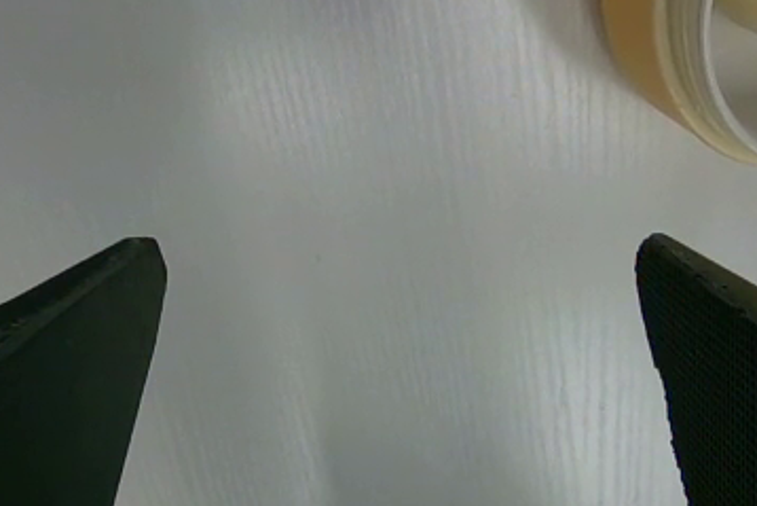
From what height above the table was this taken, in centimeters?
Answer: 23.7
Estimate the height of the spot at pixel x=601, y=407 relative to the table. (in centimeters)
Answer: 0.0
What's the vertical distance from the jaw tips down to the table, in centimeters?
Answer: 11.1
